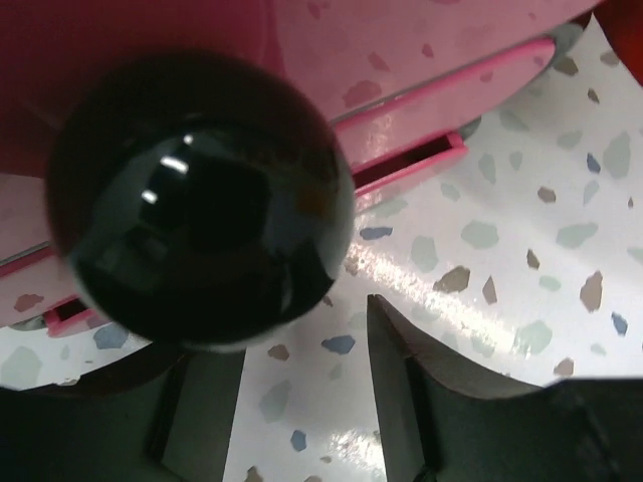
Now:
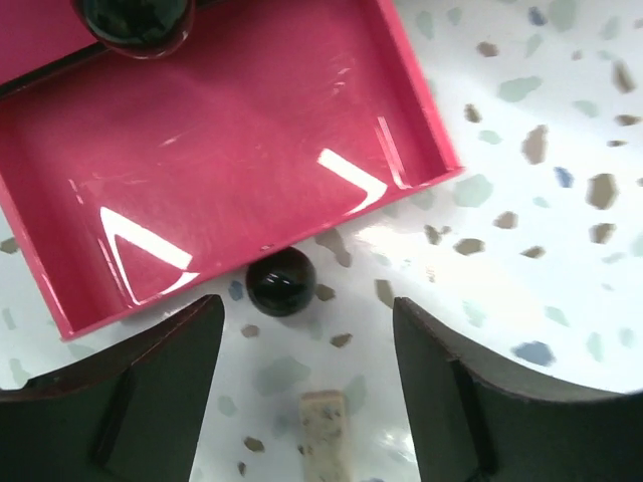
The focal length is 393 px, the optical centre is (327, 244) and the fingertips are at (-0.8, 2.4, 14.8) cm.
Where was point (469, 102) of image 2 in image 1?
[530, 248]
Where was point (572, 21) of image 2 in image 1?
[628, 168]
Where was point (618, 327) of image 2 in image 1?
out of view
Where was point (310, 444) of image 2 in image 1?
out of view
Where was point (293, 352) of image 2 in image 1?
out of view
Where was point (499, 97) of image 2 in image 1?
[558, 243]
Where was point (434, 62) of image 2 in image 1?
[497, 207]
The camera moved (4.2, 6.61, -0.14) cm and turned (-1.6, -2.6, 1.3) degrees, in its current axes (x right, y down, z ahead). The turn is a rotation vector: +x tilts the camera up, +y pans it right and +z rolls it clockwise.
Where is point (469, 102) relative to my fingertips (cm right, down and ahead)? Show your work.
Same point in image 1: (530, 248)
Lens distortion: small
Corrected for the turn = (530, 248) rotated by (1.6, 2.6, -1.3) degrees = (553, 232)
Parallax in y = 232 - 102 = 130 px
Pixels from centre = 232 - 244 = -12 px
Depth = (focal length * move down - pixels from centre * move ahead) / parallax = (393 * 6.61 - (-12) * (-0.14)) / 130 = (2597.73 - 1.68) / 130 = 2596.05 / 130 = 20.0 cm
Right of the camera = (x - centre x) * depth / focal length = (469 - 327) * 20.0 / 393 = 7.2 cm
Down from the camera = (y - centre y) * depth / focal length = (102 - 244) * 20.0 / 393 = -7.2 cm
From the fingertips = (right, down, depth) - fingertips = (7.2, -7.2, 20.0) - (-0.8, 2.4, 14.8) = (8.0, -9.6, 5.2) cm
Between the fingers? no
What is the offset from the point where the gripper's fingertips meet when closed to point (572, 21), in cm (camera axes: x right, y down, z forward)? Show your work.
Same point in image 1: (628, 168)
Lens distortion: small
Corrected for the turn = (628, 168) rotated by (1.6, 2.6, -1.3) degrees = (657, 146)
Parallax in y = 146 - 21 = 125 px
Pixels from centre = 146 - 244 = -98 px
Depth = (focal length * move down - pixels from centre * move ahead) / parallax = (393 * 6.61 - (-98) * (-0.14)) / 125 = (2597.73 - 13.72) / 125 = 2584.01 / 125 = 20.7 cm
Right of the camera ≈ 13.1 cm
Down from the camera ≈ -11.9 cm
From the fingertips = (right, down, depth) - fingertips = (13.1, -11.9, 20.7) - (-0.8, 2.4, 14.8) = (13.9, -14.3, 5.9) cm
Between the fingers? no
